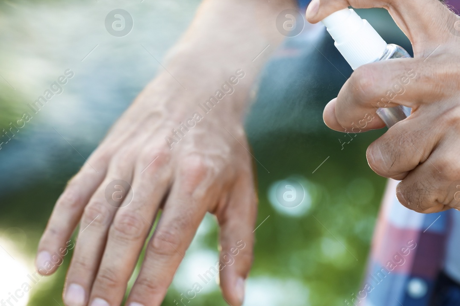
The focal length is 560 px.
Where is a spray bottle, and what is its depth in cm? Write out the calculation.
Position in the image: (364, 51)
Endpoints: (340, 11), (405, 116)
Apparent size = √((405 − 340)² + (116 − 11)²) = 123 px
Real size ≈ 6.0 cm
Distance = focal length × real size / apparent size = 560 × 6.0 / 123 = 27.3 cm
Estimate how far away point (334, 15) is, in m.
0.268
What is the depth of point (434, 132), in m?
0.252
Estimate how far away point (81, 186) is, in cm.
34.7
